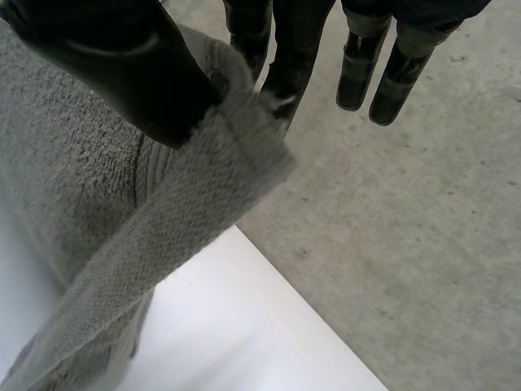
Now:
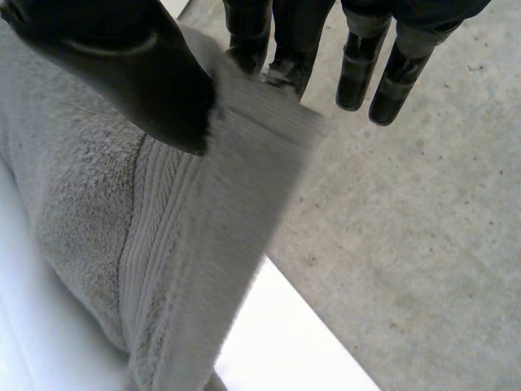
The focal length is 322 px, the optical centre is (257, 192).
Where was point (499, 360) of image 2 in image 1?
[481, 340]
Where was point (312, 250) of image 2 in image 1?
[303, 244]
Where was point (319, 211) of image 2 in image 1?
[308, 205]
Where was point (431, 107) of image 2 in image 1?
[415, 99]
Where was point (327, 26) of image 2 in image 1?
hidden
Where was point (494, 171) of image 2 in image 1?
[476, 161]
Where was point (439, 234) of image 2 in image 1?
[424, 224]
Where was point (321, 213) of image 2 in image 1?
[310, 207]
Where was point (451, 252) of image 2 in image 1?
[436, 241]
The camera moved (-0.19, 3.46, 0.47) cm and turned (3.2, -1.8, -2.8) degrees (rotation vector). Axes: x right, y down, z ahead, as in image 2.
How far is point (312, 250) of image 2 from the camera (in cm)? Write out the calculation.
In image 1: (303, 244)
Lens distortion: small
Corrected for the turn = (303, 244) rotated by (-3.2, 1.8, 2.8) degrees = (311, 265)
Parallax in y = 265 - 250 = 15 px
Pixels from centre = 265 - 192 = 73 px
Depth = (focal length · move down - pixels from centre · move ahead) / parallax = (322 · 3.46 - 73 · 0.47) / 15 = (1114.12 - 34.31) / 15 = 1079.81 / 15 = 72.0 cm
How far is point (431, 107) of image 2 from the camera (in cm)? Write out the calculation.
In image 1: (415, 99)
Lens distortion: small
Corrected for the turn = (415, 99) rotated by (-3.2, 1.8, 2.8) degrees = (429, 125)
Parallax in y = 125 - 107 = 18 px
Pixels from centre = 125 - 192 = -67 px
Depth = (focal length · move down - pixels from centre · move ahead) / parallax = (322 · 3.46 - (-67) · 0.47) / 18 = (1114.12 - (-31.49)) / 18 = 1145.61 / 18 = 63.6 cm
